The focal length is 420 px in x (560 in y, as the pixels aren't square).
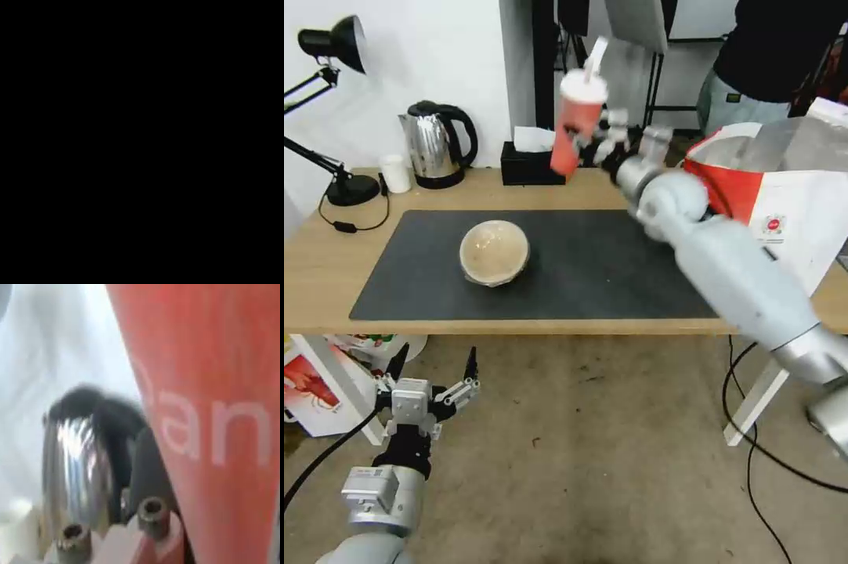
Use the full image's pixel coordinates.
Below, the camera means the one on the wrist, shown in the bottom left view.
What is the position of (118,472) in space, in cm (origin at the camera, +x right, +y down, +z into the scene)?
(-2.9, 5.3, 63.4)

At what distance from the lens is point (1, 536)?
2.214 feet

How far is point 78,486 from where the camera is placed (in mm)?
610

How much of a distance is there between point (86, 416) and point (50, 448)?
0.062 m

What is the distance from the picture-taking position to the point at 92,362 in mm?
713

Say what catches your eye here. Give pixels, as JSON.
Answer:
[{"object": "red cup", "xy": [231, 328]}]

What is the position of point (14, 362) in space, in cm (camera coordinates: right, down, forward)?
(-24.6, -9.1, 85.0)

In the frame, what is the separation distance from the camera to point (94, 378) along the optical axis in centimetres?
72.2

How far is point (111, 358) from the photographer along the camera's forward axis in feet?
2.245

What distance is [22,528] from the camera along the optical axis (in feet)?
2.228

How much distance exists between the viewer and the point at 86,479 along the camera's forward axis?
60.9cm

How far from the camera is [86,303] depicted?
685 millimetres
